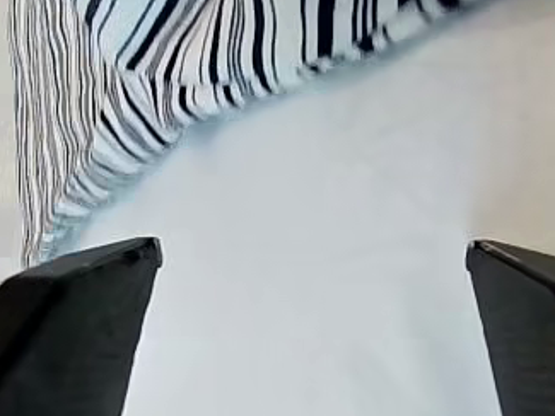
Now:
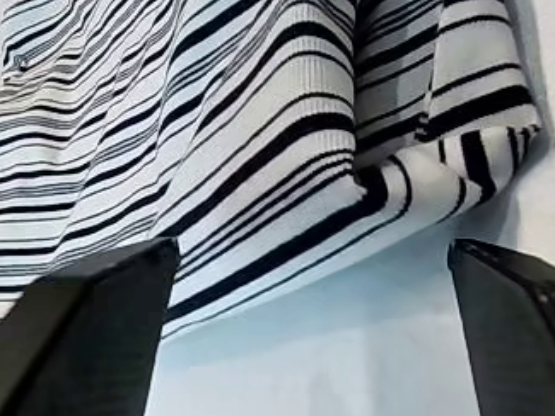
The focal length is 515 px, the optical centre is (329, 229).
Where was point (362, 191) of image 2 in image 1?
moved
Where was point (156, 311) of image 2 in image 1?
on the gripper
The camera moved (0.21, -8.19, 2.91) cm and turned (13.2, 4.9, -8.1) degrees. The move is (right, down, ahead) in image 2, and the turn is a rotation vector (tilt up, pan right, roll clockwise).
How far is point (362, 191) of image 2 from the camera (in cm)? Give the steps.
Match in image 1: it moved, so can't triangulate
Depth by eye ≈ 9.8 cm
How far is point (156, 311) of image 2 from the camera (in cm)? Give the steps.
Match in image 1: it moves with the camera, so can't triangulate
Depth by eye ≈ 9.1 cm
